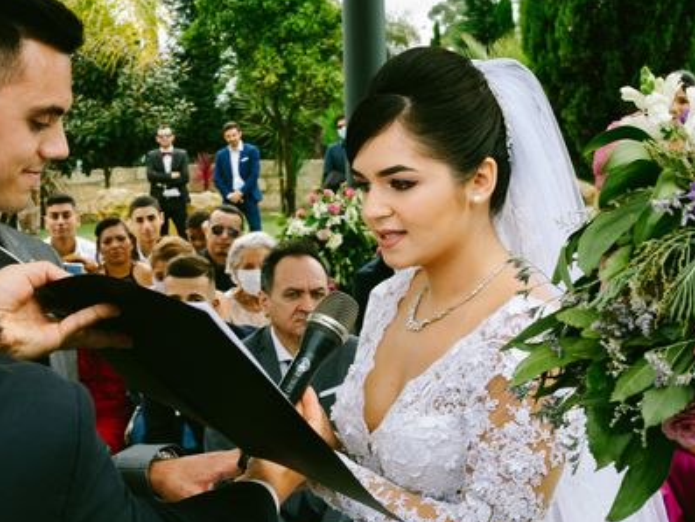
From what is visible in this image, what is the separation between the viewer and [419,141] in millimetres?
2919

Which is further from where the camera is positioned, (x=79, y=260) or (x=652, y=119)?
(x=79, y=260)

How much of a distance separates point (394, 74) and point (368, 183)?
30cm

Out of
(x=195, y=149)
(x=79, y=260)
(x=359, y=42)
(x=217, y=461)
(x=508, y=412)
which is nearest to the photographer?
(x=217, y=461)

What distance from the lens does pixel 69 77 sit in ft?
9.44

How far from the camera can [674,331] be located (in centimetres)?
206

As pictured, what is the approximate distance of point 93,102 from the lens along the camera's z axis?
3073cm

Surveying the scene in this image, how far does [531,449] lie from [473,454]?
138 millimetres

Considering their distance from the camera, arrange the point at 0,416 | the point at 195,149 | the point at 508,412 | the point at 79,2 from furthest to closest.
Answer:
the point at 195,149
the point at 79,2
the point at 508,412
the point at 0,416

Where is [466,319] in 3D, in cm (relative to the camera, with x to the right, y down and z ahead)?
(29, 15, 292)

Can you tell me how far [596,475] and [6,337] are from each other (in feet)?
5.71

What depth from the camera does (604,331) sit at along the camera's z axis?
2.11m

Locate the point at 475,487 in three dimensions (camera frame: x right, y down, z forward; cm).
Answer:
(28, 50, 258)

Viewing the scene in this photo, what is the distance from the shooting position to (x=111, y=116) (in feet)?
99.9

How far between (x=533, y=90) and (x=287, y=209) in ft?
86.3

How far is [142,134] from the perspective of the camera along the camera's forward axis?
3079 cm

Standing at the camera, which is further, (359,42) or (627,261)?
(359,42)

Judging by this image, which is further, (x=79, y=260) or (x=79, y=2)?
(x=79, y=2)

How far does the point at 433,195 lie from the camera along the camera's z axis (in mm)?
2905

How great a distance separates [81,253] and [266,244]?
2.99 m

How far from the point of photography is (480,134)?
299cm

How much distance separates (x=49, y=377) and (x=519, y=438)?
138cm

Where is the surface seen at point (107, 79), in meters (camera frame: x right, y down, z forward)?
(-6.35, -4.81, 30.63)
